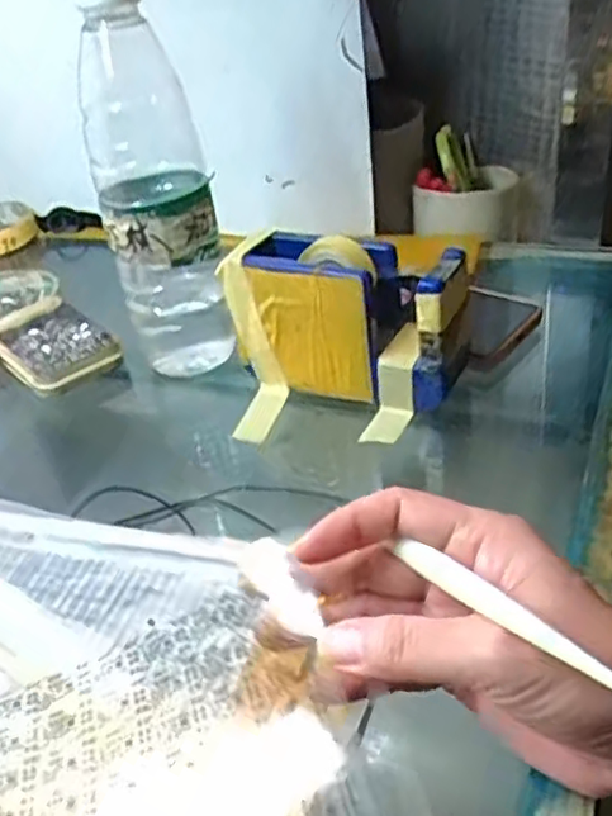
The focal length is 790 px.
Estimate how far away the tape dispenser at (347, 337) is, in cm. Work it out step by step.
Opposite edges: (217, 275), (472, 275)
Actual size ≈ 14.6 cm
Size in pixels = 472 - 217 = 255 px
Distance from the camera = focal length * actual size / size in pixels = 790 * 14.6 / 255 = 45.2 cm
